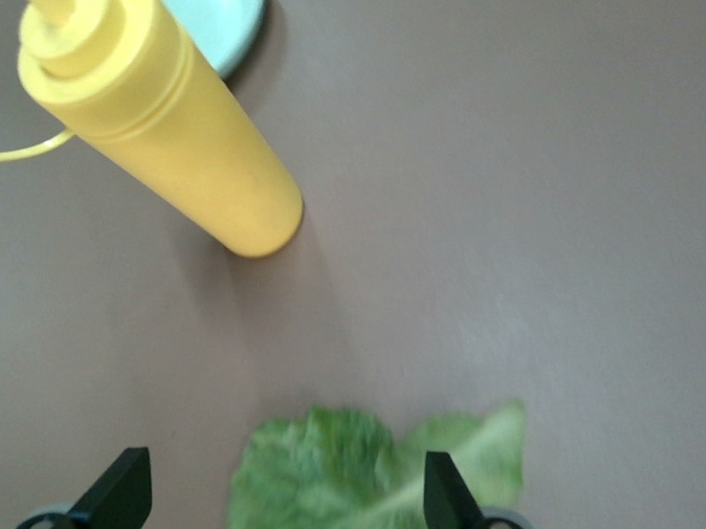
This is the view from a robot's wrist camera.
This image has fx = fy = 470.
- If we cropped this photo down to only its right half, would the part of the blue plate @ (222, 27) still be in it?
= no
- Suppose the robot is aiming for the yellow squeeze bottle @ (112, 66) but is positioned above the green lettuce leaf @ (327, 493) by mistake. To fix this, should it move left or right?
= left
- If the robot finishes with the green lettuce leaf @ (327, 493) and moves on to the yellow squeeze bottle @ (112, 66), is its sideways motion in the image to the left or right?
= left
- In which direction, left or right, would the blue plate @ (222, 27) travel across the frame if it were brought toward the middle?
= right
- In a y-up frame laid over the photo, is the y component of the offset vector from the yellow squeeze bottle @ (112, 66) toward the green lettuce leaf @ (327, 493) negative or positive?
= negative
